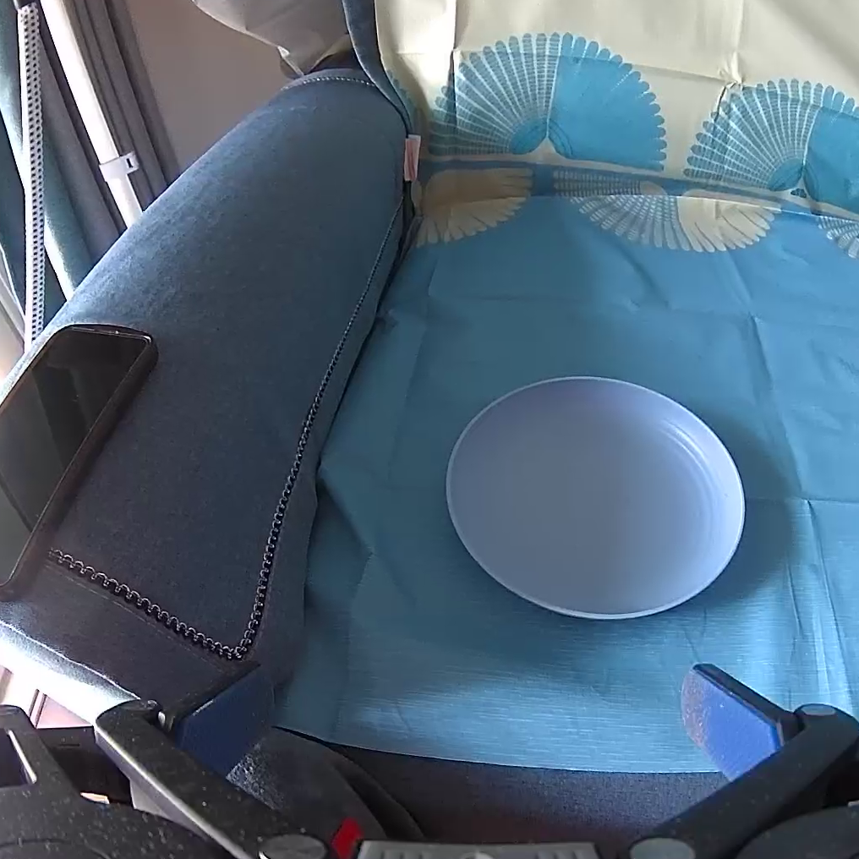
The pale blue empty plate is approximately 19.8 centimetres in width.
The straight-line distance between the dark phone at (40, 454) and the blue sofa armrest at (221, 357) is 12.6 centimetres.
The estimated depth of the dark phone from the camera is 25.1 centimetres.
